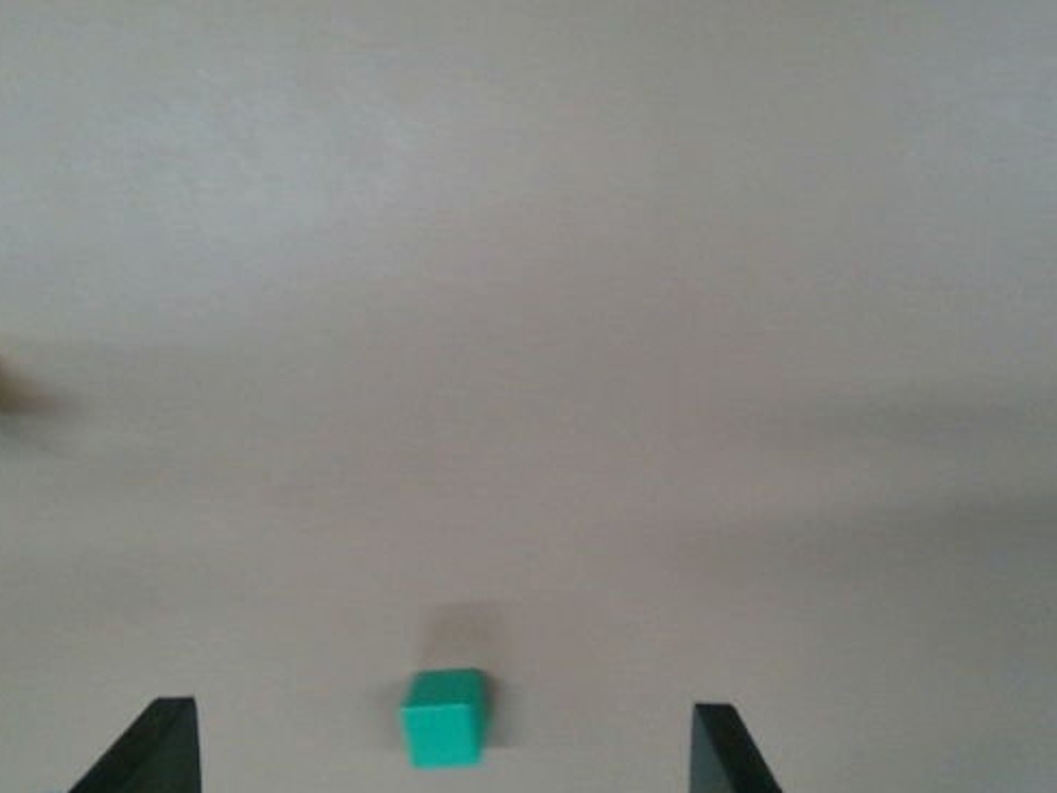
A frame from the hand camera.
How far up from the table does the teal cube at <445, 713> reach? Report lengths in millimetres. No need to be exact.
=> 52 mm
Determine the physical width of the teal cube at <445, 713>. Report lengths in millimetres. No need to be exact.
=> 62 mm
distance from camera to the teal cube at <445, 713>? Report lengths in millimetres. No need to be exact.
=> 578 mm
